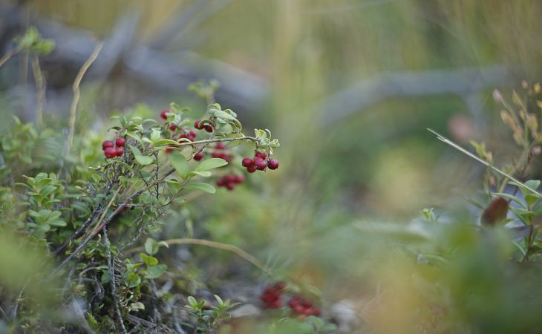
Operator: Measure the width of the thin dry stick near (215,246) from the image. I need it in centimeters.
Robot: about 0.3 cm
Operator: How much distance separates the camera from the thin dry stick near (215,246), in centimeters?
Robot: about 50.9 cm
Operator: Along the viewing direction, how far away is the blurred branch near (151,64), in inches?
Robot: about 39.9 in
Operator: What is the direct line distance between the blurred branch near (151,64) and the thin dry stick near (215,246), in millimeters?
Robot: about 557 mm
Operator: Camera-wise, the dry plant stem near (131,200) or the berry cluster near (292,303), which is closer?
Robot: the dry plant stem
